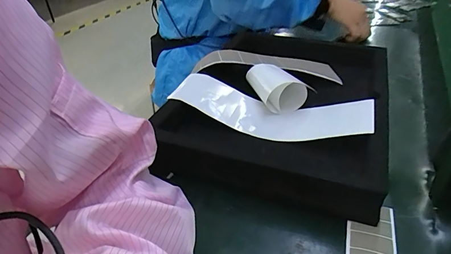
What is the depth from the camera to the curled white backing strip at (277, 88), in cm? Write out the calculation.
Edges: (247, 71), (302, 105)
Actual span across the line of sight ≈ 10.5 cm
Span in the image = √((302 - 247)² + (105 - 71)²) = 65 px
Focal length ≈ 330 px
Distance from the camera = focal length × actual span / span in the image = 330 × 10.5 / 65 = 53.3 cm
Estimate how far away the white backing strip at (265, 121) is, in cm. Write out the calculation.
Edges: (169, 97), (375, 129)
Actual span across the line of sight ≈ 31.1 cm
Span in the image = √((375 - 169)² + (129 - 97)²) = 208 px
Distance from the camera = focal length × actual span / span in the image = 330 × 31.1 / 208 = 49.3 cm
